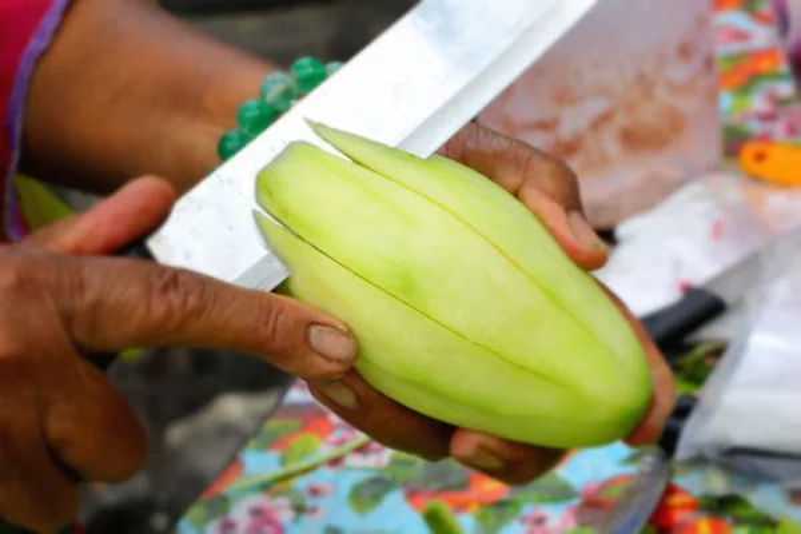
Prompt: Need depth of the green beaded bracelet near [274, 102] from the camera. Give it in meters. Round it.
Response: 0.47 m

